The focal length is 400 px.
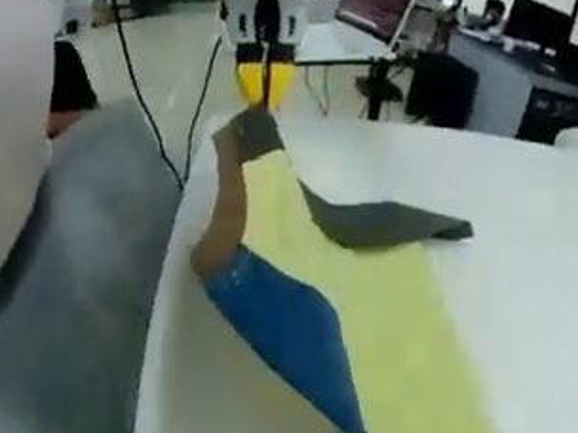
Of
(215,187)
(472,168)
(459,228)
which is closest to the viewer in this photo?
(459,228)

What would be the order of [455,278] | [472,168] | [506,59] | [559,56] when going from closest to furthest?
[455,278] → [472,168] → [506,59] → [559,56]

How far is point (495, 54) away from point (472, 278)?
240.8 centimetres

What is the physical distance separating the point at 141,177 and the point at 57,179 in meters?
0.15

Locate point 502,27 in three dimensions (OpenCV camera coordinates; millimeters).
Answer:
(1486, -1467, 2456)

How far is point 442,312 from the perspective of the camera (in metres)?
0.39

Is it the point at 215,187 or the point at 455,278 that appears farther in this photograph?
the point at 215,187

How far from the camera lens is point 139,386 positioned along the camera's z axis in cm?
32.5

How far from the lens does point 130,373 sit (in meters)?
0.34

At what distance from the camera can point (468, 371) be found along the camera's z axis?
334mm

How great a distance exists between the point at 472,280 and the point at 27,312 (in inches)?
18.11

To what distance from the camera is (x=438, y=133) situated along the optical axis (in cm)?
81.6

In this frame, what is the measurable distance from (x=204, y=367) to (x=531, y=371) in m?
0.32

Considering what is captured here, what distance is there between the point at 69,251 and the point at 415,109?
3031 mm

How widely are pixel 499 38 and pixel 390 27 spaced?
85.64 inches

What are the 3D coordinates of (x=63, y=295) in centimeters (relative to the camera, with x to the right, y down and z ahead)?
(-19.4, 5.8, 30.0)

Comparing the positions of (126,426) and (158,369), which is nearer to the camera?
(126,426)

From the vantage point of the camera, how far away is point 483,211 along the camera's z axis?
57.1cm

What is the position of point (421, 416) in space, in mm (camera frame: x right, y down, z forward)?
(104, 164, 288)

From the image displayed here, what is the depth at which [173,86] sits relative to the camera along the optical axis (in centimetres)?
336.5

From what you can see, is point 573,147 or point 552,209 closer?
point 552,209

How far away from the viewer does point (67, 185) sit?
0.35m

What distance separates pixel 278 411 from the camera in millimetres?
309
